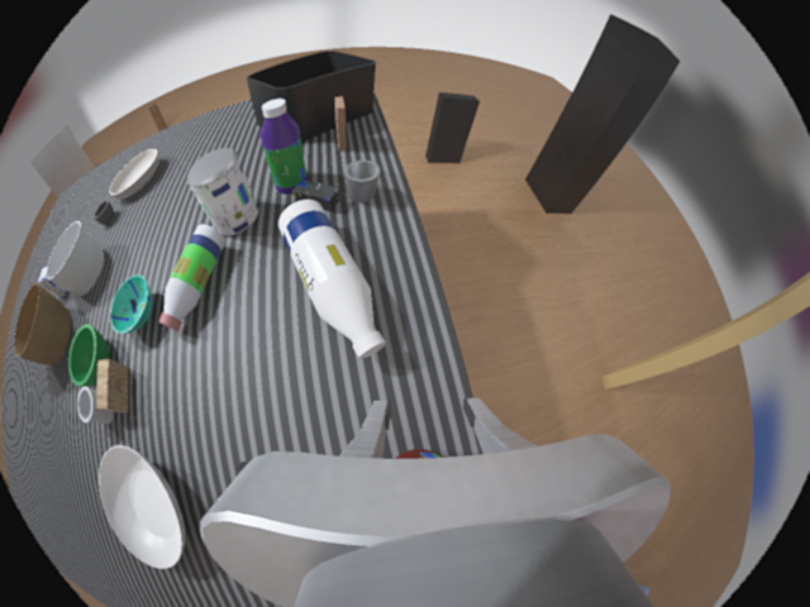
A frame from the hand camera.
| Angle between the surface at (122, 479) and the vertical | 55° |
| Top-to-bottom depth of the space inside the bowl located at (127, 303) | 1.3 in |
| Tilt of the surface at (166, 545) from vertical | 56° |
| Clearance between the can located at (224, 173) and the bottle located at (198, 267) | 0.6 in |
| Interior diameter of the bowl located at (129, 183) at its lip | 5.6 in |
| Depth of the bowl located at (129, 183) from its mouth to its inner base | 1.3 in |
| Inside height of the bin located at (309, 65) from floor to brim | 4.7 in |
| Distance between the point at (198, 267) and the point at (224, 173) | 4.7 in |
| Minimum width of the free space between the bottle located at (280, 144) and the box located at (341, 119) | 3.2 in |
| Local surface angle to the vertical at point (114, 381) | 1° |
